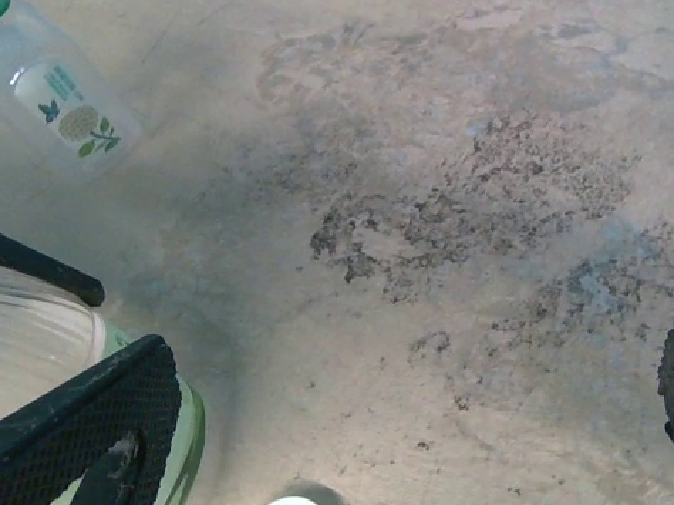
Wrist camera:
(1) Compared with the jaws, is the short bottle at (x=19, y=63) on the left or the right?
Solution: left
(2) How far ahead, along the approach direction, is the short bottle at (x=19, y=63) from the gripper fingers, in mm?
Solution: 216
